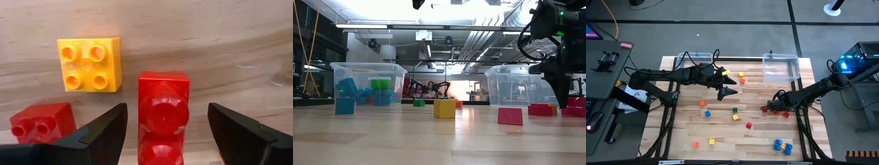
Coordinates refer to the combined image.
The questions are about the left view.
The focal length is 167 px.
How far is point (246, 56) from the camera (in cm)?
11.2
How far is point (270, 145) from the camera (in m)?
0.06
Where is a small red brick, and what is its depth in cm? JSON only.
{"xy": [40, 123], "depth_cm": 10.7}
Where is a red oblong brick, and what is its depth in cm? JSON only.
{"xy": [163, 118], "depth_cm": 8.4}
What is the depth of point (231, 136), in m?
0.08
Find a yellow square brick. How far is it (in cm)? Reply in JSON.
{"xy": [89, 64], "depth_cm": 9.5}
